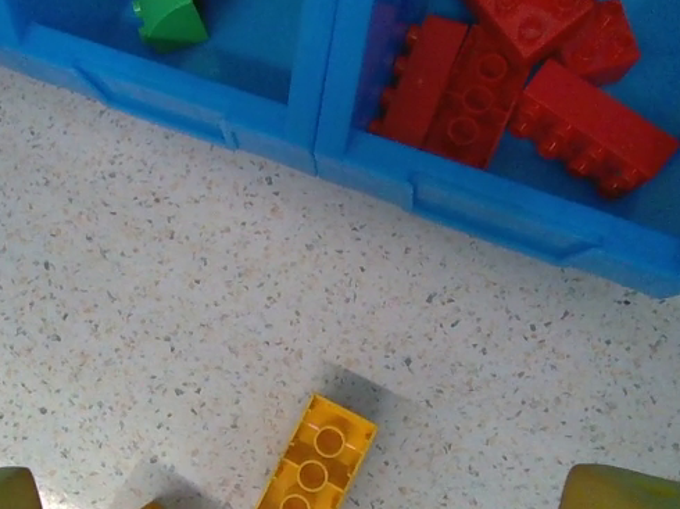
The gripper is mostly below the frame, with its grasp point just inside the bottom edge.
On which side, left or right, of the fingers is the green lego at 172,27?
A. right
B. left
B.
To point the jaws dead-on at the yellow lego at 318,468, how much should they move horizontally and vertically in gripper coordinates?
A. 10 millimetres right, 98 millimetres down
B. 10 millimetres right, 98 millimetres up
A.
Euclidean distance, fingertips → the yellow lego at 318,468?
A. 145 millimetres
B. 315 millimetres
A.
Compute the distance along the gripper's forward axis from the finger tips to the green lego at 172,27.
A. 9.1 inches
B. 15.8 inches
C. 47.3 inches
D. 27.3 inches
A.
